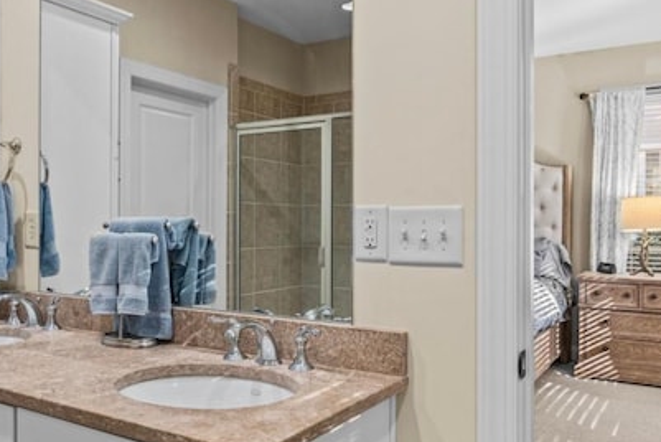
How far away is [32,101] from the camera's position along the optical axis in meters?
2.15

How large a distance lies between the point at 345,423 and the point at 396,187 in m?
0.54

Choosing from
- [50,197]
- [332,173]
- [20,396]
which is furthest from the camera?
[50,197]

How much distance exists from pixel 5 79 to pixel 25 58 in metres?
0.13

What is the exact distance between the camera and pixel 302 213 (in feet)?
5.20

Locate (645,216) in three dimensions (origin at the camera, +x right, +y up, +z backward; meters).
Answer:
(2.29, 0.03, -4.54)

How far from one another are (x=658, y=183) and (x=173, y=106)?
176 inches

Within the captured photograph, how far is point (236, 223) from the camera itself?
1.70 metres

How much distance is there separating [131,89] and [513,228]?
4.07 ft

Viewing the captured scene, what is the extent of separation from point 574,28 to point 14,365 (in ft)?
14.7

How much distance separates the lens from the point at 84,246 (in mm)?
1986

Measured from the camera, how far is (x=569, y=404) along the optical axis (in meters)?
3.98

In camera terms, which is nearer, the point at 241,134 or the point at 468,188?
the point at 468,188

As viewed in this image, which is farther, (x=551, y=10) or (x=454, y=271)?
(x=551, y=10)

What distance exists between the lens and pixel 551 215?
5163mm

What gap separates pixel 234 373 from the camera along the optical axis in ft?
4.79

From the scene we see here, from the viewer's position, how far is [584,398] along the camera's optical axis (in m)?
4.13

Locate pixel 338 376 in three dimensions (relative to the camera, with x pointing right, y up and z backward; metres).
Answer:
(0.02, -0.35, -1.38)

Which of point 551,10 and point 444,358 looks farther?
point 551,10

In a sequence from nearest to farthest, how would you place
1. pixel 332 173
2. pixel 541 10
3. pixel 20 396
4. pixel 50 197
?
1. pixel 20 396
2. pixel 332 173
3. pixel 50 197
4. pixel 541 10

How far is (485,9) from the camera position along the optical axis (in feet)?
4.28

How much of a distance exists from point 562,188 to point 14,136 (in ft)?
14.0

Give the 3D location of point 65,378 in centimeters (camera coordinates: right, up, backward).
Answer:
(-59, -35, -135)
